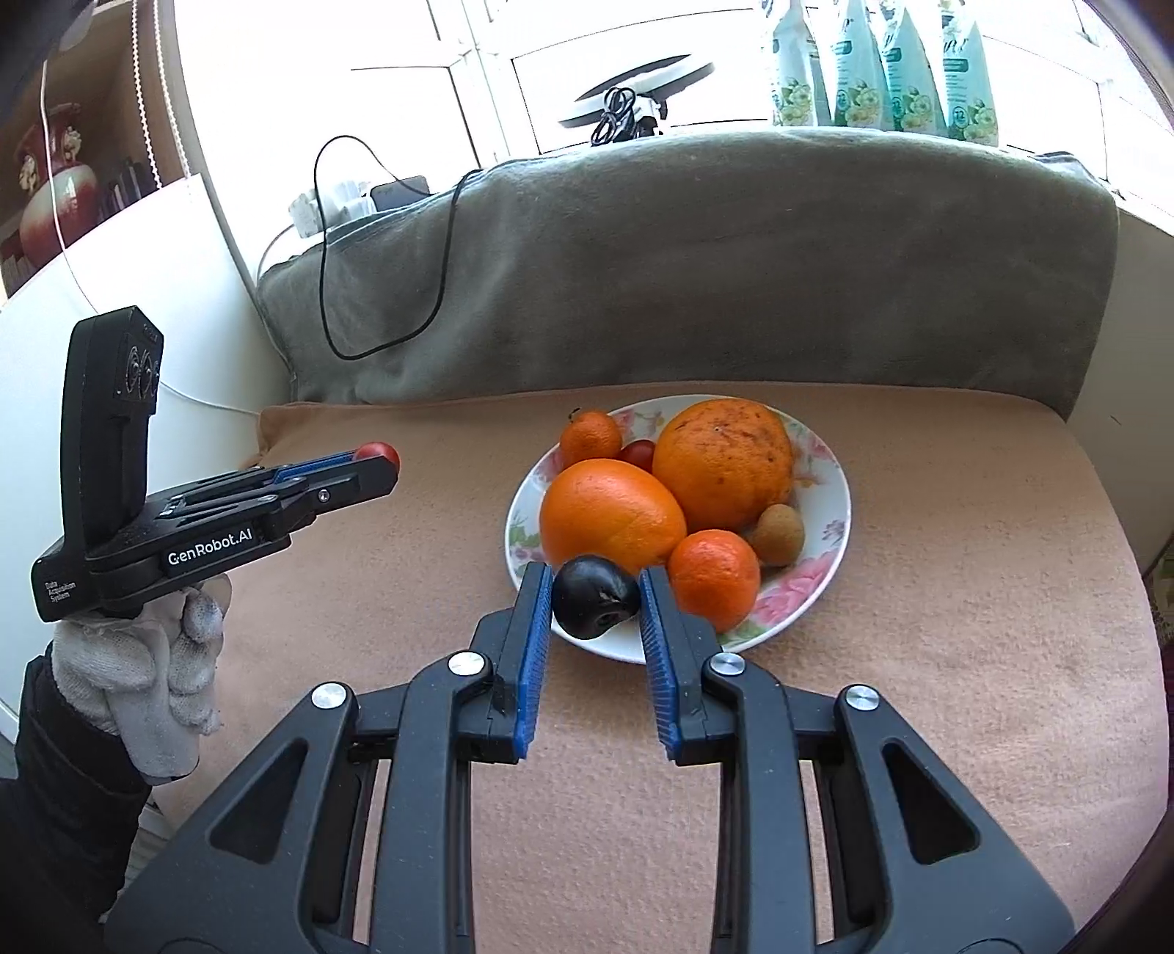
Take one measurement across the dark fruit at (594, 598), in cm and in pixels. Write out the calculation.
Actual span ≈ 2.2 cm
Endpoints: (571, 560), (611, 626)
Apparent span = √((611 − 571)² + (626 − 560)²) = 77 px
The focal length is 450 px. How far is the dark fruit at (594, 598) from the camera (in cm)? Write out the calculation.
Depth = focal length × actual span ÷ apparent span = 450 × 2.2 ÷ 77 = 12.9 cm
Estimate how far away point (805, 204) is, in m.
0.209
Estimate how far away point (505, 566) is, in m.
0.256
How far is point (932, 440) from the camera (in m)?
0.230
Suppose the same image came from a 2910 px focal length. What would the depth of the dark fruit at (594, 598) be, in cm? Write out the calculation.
Depth = focal length × actual span ÷ apparent span = 2910 × 2.2 ÷ 77 = 83.1 cm
